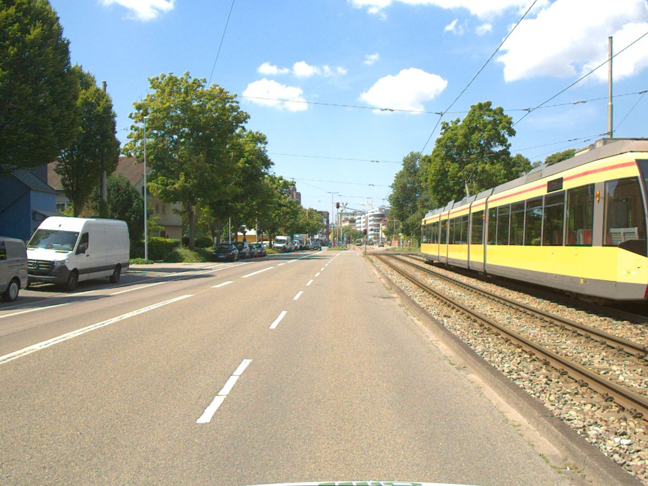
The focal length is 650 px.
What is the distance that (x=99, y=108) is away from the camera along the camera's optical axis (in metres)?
37.9

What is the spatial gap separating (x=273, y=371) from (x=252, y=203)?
66.6 m

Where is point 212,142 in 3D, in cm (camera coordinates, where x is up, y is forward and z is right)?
(981, 6712, -1144)

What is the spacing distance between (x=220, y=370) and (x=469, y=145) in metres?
68.5

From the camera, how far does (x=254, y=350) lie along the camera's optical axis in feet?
30.4

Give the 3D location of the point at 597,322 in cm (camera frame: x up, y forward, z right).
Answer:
(-149, 1276, 537)

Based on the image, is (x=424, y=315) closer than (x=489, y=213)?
Yes

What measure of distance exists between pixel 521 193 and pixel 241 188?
164 ft

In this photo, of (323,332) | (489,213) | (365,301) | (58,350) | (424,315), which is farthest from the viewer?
(489,213)

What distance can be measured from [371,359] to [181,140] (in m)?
51.3

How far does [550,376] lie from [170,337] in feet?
19.0

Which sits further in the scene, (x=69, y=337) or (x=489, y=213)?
(x=489, y=213)

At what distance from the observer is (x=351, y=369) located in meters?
8.02

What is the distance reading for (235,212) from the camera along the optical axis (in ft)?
217

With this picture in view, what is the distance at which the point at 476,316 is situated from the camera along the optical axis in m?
13.3

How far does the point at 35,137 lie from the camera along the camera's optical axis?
1079 inches

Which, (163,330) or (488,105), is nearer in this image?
(163,330)

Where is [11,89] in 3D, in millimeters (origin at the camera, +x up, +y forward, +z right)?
(5830, 26279, -12470)

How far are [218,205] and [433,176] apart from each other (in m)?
25.3

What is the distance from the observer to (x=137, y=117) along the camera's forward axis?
5539 centimetres

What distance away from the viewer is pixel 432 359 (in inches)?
348

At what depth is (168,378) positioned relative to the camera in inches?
291

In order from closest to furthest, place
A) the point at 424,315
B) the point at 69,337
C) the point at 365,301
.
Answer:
the point at 69,337
the point at 424,315
the point at 365,301
